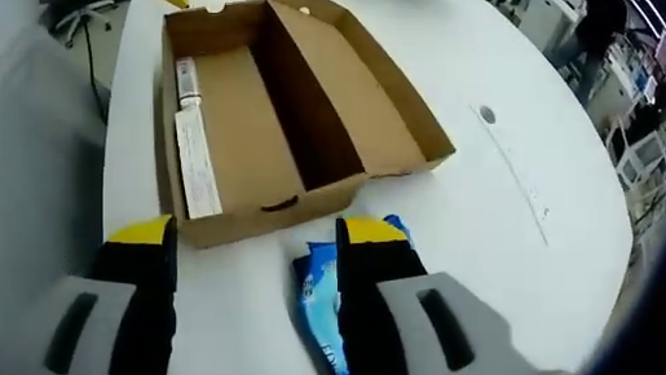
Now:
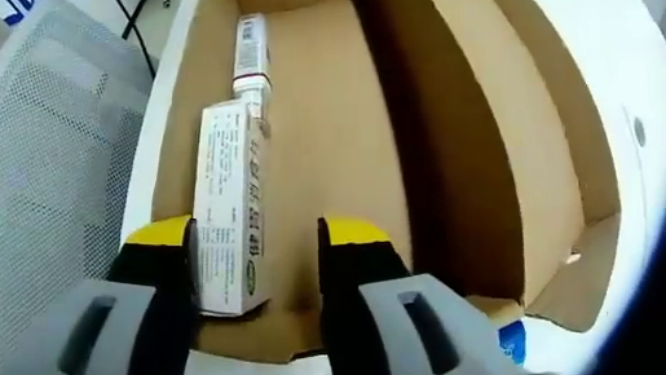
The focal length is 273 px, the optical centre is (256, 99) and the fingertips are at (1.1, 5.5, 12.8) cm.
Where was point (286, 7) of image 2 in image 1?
[208, 53]
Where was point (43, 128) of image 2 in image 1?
[21, 136]
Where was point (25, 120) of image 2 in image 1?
[8, 128]
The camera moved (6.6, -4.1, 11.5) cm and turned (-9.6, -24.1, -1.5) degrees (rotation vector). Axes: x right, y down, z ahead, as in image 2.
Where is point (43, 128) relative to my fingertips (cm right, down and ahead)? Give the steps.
Match in image 1: (21, 136)
Lens distortion: large, but it mostly cancels out here
Without the rotation = (21, 136) rotated by (9.6, 24.1, 1.5) degrees = (175, 83)
Shift in x = 175 - 43 = 132 px
Pixels from centre = 175 - 256 = -81 px
Depth = (focal length · move right - pixels from centre · move ahead) / shift = (273 · 6.6 - (-81) · 11.5) / 132 = (1801.8 - (-931.5)) / 132 = 2733.3 / 132 = 20.7 cm
Right of the camera ≈ -20.9 cm
Down from the camera ≈ 2.8 cm
From the fingertips = (right, down, depth) - fingertips = (-20.9, 2.8, 20.7) - (1.1, 5.5, 12.8) = (-22.0, -2.7, 7.9) cm
Between the fingers? no
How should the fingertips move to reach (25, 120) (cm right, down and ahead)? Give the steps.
Match in image 1: (8, 128)
Lens distortion: large, but it mostly cancels out here
Without the rotation = (8, 128) rotated by (9.6, 24.1, 1.5) degrees = (167, 76)
Shift in x = 167 - 25 = 142 px
Pixels from centre = 167 - 256 = -89 px
Depth = (focal length · move right - pixels from centre · move ahead) / shift = (273 · 6.6 - (-89) · 11.5) / 142 = (1801.8 - (-1023.5)) / 142 = 2825.3 / 142 = 19.9 cm
Right of the camera ≈ -23.0 cm
Down from the camera ≈ 2.1 cm
From the fingertips = (right, down, depth) - fingertips = (-23.0, 2.1, 19.9) - (1.1, 5.5, 12.8) = (-24.1, -3.4, 7.1) cm
Between the fingers? no
